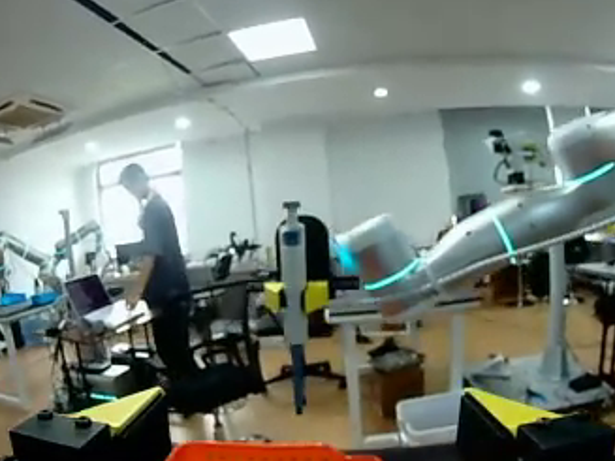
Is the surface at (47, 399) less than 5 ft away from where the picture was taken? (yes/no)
no
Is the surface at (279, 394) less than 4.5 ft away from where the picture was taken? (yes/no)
no
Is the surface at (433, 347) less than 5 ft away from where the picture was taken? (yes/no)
no
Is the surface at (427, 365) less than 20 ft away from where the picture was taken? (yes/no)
yes
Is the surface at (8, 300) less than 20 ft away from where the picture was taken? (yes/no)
yes
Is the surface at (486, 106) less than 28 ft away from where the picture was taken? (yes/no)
yes
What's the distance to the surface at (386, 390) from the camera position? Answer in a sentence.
The depth is 7.1 ft.
